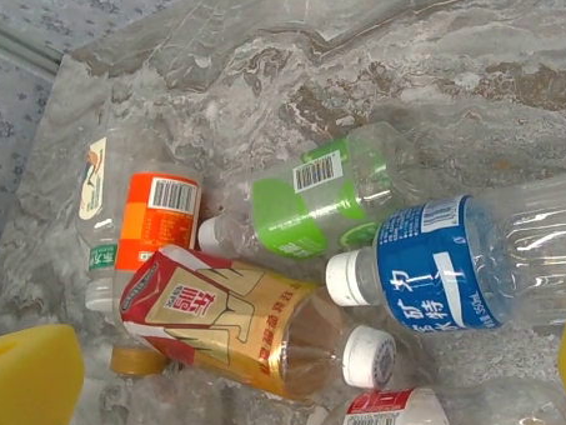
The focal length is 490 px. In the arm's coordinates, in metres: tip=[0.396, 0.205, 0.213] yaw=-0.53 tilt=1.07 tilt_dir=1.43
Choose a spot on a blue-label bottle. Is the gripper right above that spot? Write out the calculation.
Blue-label bottle: pixel (451, 264)
Spot straight below the gripper: (551, 390)
Gap right in the image ≈ -0.016 m
Gap up in the image ≈ 0.050 m
Image right, in the arm's axes = (cos(yaw), sin(yaw)) = (cos(-0.53), sin(-0.53)) = (0.863, -0.506)
Image up, in the arm's axes = (-sin(yaw), cos(yaw)) = (0.506, 0.863)
Move = gap right × image right + gap up × image up = -0.016 × (0.863, -0.506) + 0.050 × (0.506, 0.863) = (0.011, 0.051) m
Target = tip + move = (0.396, 0.205) + (0.011, 0.051) = (0.407, 0.256) m
Length of the move = √(0.011² + 0.051²) = 0.052 m
Lined up (within 0.02 m)? 0.052 ≥ 0.02, so no
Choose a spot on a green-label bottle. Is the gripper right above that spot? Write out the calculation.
Green-label bottle: pixel (314, 203)
Spot straight below the gripper: (551, 390)
Gap right in the image ≈ -0.093 m
Gap up in the image ≈ 0.101 m
Image right, in the arm's axes = (cos(yaw), sin(yaw)) = (cos(-0.53), sin(-0.53)) = (0.863, -0.506)
Image up, in the arm's axes = (-sin(yaw), cos(yaw)) = (0.506, 0.863)
Move = gap right × image right + gap up × image up = -0.093 × (0.863, -0.506) + 0.101 × (0.506, 0.863) = (-0.029, 0.134) m
Target = tip + move = (0.396, 0.205) + (-0.029, 0.134) = (0.367, 0.339) m
Length of the move = √((-0.029)² + 0.134²) = 0.137 m
Lined up (within 0.02 m)? 0.137 ≥ 0.02, so no
